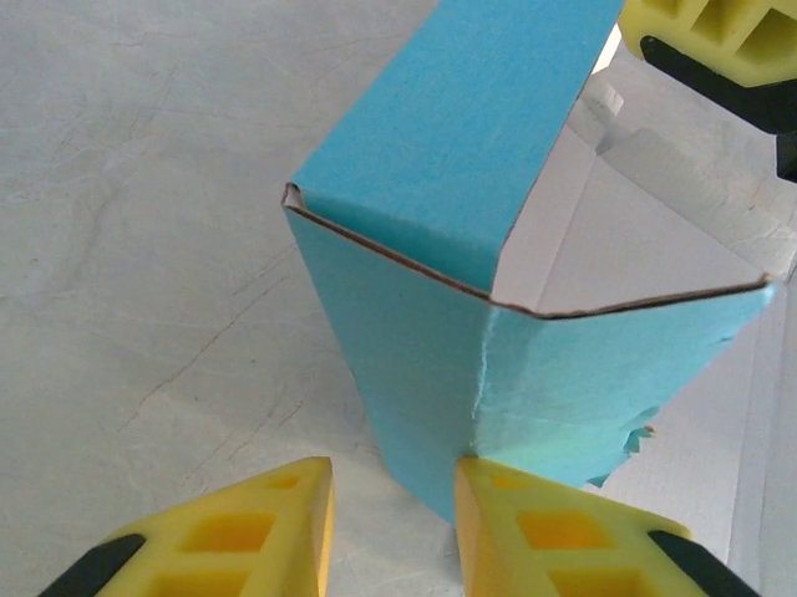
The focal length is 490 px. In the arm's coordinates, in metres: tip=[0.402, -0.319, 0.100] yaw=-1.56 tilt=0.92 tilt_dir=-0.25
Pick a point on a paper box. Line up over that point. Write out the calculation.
Paper box: at (516, 323)
Where the gripper would land: (321, 500)
Error right in the image ≈ 0.000 m
Error up in the image ≈ 0.015 m
Image right, in the arm's axes = (cos(yaw), sin(yaw)) = (cos(-1.56), sin(-1.56)) = (0.011, -1.000)
Image up, in the arm's axes = (-sin(yaw), cos(yaw)) = (1.000, 0.011)
Move = error right * image right + error up * image up = 0.000 * (0.011, -1.000) + 0.015 * (1.000, 0.011) = (0.015, 0.000) m
Target = tip + move = (0.402, -0.319) + (0.015, 0.000) = (0.417, -0.319) m
Distance to move = sqrt(0.015^2 + 0.000^2) = 0.015 m
Already lined up (within 0.02 m)? 0.015 < 0.02, so yes
